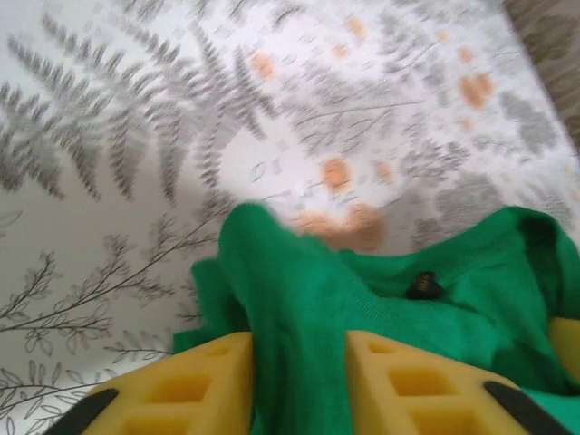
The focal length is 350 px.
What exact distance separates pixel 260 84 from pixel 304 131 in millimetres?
39

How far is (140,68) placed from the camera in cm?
17.4

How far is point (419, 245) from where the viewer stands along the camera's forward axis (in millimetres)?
243

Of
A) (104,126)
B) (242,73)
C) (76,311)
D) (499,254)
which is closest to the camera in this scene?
(76,311)

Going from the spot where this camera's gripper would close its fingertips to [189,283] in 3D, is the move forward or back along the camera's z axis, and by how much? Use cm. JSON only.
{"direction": "forward", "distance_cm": 6.0}

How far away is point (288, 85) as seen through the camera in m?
0.225

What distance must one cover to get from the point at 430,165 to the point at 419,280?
134 millimetres

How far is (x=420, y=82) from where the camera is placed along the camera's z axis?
1.038 feet

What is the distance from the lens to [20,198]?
13.1 centimetres

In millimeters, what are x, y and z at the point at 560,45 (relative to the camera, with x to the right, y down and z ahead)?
(390, -251, 510)

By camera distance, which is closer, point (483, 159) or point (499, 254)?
point (499, 254)

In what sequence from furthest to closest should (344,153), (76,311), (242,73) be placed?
(344,153) > (242,73) > (76,311)

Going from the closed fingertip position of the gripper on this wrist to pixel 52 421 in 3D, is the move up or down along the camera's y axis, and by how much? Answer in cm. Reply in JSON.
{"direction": "down", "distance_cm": 3.3}

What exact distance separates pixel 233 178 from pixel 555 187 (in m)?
0.402

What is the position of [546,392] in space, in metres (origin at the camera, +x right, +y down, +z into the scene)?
(0.114, 0.078, 0.157)

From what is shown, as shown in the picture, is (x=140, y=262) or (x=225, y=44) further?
(x=225, y=44)

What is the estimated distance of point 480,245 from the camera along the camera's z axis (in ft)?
0.640

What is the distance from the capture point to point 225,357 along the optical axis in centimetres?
7.5

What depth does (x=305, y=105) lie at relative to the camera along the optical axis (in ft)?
0.748

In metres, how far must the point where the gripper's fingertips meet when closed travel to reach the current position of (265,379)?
0.016

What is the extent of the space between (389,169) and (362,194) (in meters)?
0.038

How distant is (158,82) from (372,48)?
191 mm

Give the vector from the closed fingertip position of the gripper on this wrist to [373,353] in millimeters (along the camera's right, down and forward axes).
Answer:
(15, -5, -18)

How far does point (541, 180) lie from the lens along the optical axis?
388 mm

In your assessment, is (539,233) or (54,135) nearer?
(54,135)

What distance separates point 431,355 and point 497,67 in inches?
18.37

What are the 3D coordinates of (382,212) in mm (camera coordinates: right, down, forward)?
(59, -4, 234)
